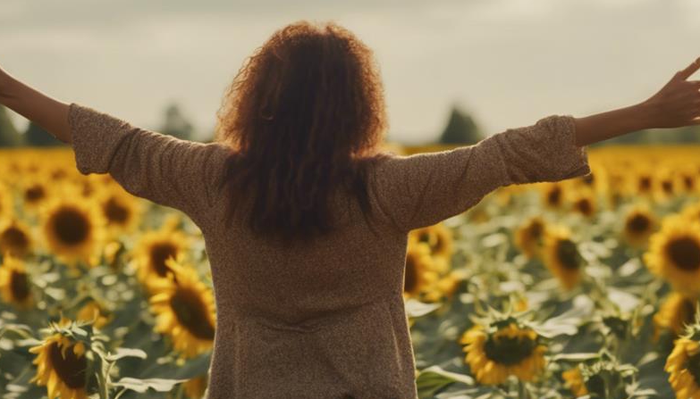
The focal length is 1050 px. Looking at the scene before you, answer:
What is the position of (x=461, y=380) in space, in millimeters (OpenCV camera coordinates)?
(416, 675, 3892)

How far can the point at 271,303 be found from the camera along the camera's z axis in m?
2.71

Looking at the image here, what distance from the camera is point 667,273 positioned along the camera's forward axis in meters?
6.59

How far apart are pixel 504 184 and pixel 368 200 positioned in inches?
13.4

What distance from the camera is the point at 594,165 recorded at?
17507 mm

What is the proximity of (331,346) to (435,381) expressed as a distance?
4.44 ft

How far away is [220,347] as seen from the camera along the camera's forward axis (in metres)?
2.87

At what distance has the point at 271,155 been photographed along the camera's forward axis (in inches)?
106

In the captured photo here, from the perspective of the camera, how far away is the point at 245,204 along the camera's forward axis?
268 cm

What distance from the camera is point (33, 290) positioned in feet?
21.4

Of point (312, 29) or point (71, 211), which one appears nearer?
point (312, 29)

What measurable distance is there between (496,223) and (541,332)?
6.88 m

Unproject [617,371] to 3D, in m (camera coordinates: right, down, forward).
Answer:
(0.97, 0.63, 3.81)

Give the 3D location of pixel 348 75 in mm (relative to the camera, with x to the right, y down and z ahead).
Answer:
(-5, -325, 2750)

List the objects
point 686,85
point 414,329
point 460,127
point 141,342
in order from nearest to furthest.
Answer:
point 686,85
point 141,342
point 414,329
point 460,127

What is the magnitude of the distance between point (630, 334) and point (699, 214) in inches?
171

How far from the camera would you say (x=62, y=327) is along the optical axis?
3.72m

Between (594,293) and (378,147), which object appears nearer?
(378,147)

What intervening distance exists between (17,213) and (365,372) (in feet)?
34.0

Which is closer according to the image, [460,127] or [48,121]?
[48,121]

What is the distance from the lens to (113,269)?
23.3 feet

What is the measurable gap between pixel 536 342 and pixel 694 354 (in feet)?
2.04

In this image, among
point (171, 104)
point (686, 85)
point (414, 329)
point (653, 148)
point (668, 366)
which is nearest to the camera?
point (686, 85)
